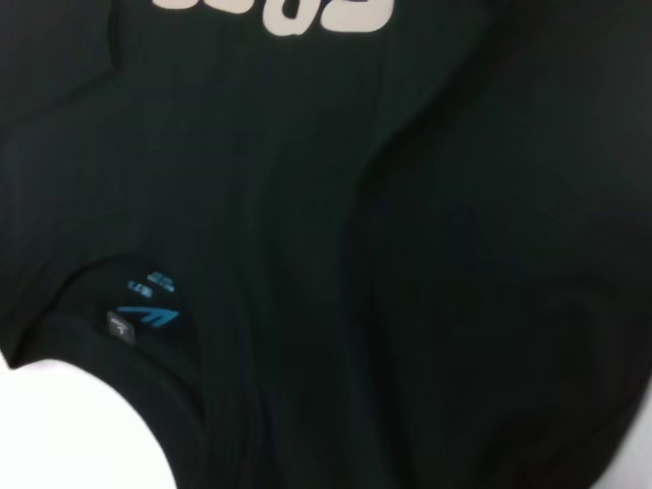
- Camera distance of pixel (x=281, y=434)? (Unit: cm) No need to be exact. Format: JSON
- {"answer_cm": 24}
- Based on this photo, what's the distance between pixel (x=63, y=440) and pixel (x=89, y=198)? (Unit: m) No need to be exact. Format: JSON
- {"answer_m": 0.13}
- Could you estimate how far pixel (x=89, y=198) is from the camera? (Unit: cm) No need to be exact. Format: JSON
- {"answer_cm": 34}
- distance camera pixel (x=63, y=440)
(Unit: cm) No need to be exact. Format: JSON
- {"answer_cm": 31}
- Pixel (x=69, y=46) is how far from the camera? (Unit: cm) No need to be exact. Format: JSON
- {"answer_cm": 38}
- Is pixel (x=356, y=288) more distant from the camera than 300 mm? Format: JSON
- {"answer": false}
